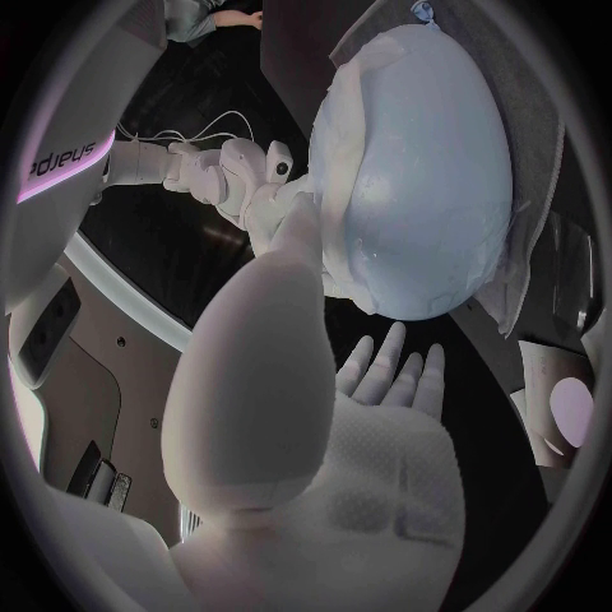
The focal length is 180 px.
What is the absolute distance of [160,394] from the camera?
983 mm

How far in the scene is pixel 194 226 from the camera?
37.57 inches

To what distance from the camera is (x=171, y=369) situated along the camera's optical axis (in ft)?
3.817

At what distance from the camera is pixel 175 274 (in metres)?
1.134

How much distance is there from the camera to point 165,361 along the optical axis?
1139 millimetres

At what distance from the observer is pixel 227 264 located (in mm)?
1176

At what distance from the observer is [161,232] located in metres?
0.922

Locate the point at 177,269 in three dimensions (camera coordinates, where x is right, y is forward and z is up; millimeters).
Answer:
(-1016, 1116, 230)

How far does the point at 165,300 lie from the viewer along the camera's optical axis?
49.57 inches

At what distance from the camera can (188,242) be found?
3.326 feet
